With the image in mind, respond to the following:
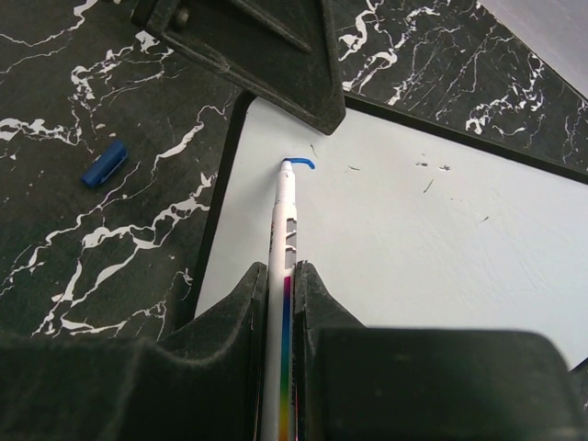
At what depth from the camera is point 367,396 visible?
31 millimetres

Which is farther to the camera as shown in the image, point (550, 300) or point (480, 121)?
point (480, 121)

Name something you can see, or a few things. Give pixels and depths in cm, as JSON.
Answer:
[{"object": "blue cap", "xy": [103, 163], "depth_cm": 30.7}, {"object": "whiteboard", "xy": [482, 248], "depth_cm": 22.6}, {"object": "black marbled table", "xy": [23, 230], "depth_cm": 28.9}]

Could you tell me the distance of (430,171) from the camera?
0.195 m

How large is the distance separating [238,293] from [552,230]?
0.195 metres

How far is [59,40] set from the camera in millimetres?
332

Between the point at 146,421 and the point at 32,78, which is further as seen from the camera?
the point at 32,78

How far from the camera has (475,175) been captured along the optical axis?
0.197 meters

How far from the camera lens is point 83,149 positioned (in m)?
0.316

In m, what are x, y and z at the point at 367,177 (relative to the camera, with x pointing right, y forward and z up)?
(0.037, 0.196, 0.021)

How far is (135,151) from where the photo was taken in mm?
327

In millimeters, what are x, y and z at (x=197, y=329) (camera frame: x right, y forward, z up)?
(-21, 85, -23)

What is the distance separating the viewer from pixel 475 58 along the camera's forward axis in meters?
0.479

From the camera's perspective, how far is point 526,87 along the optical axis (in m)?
0.493

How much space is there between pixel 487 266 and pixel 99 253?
27.0 centimetres

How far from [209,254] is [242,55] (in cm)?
11.5

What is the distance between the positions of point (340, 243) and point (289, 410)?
0.127m

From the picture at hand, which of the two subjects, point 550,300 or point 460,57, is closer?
point 550,300
